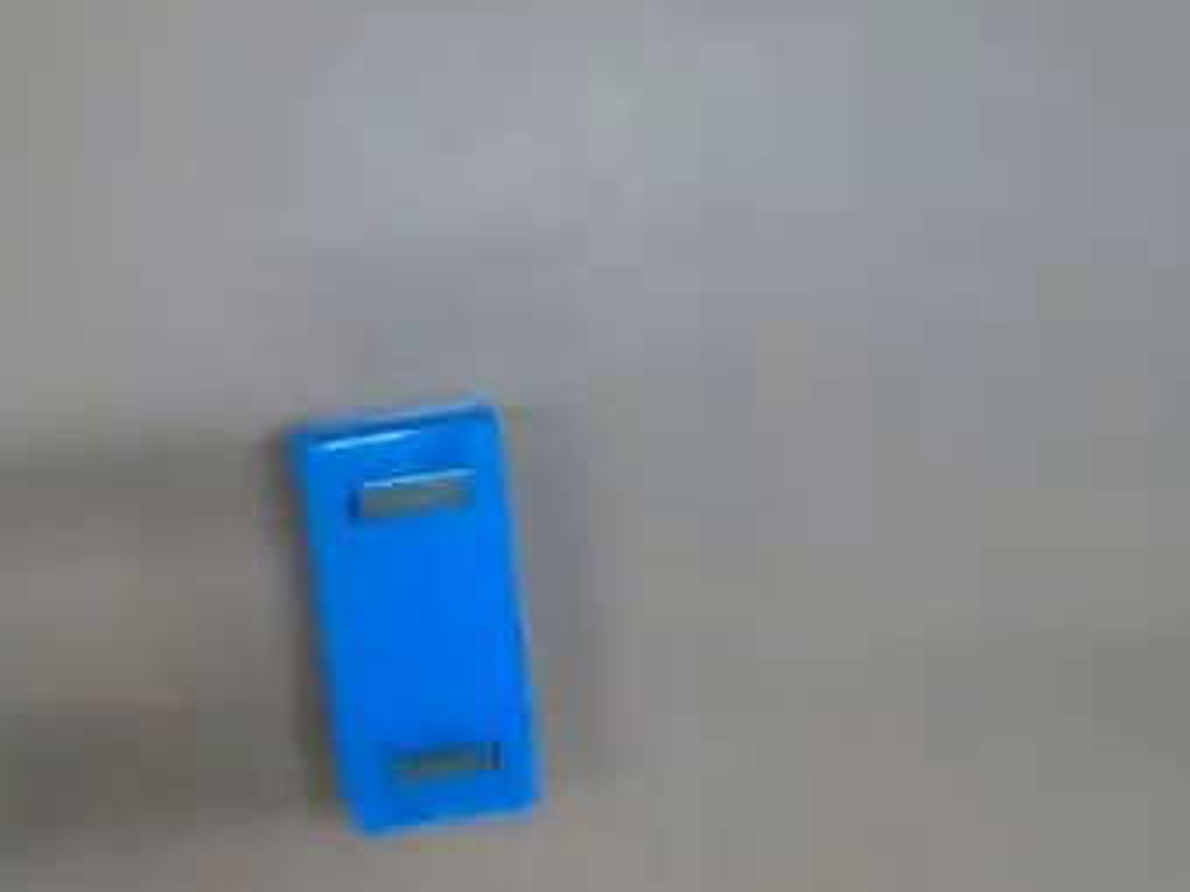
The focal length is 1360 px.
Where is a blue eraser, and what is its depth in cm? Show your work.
Pixel: (418, 617)
Opposite edges: (395, 418), (445, 824)
Size in the image = sqrt((445 - 395)^2 + (824 - 418)^2) = 409 px
Physical size: about 11.3 cm
Distance from the camera = focal length * physical size / size in the image = 1360 * 11.3 / 409 = 37.6 cm
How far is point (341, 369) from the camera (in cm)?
38.0
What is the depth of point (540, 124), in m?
0.372
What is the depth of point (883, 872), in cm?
41.1
